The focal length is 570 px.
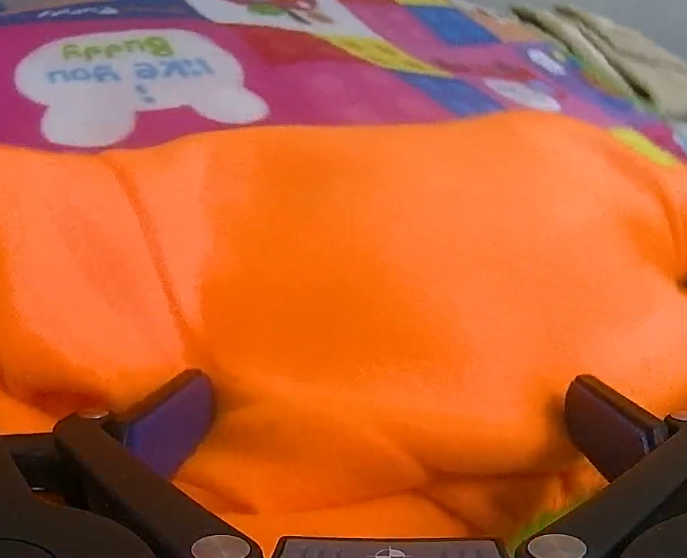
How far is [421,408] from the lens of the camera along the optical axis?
5.11 inches

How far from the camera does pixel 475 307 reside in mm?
142

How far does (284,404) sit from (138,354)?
3.6cm

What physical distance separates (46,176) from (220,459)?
3.21 inches

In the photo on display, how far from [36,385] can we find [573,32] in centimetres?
78.7

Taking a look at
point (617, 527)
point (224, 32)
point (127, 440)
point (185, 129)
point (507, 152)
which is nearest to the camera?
point (617, 527)

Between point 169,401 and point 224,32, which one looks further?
point 224,32

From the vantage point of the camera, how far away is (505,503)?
0.130 metres

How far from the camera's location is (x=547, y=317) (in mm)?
147

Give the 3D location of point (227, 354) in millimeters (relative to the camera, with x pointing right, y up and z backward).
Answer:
(-28, -18, -134)

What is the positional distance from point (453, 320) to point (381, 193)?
0.132 ft

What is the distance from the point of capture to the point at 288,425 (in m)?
0.128

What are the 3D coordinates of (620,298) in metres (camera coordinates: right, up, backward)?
(0.083, -0.007, -0.158)

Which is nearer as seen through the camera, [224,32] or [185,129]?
[185,129]

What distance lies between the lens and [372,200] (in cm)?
15.2

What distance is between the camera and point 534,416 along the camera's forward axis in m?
0.133

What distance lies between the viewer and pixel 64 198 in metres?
0.131

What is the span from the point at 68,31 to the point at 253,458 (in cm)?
31.2

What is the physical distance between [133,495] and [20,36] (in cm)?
33.1

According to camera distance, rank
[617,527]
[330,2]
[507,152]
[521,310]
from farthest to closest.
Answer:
1. [330,2]
2. [507,152]
3. [521,310]
4. [617,527]

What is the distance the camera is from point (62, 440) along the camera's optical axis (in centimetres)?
8.7

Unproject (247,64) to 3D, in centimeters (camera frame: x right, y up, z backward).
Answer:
(-6.3, 13.5, -34.3)

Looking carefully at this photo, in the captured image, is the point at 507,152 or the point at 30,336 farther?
the point at 507,152
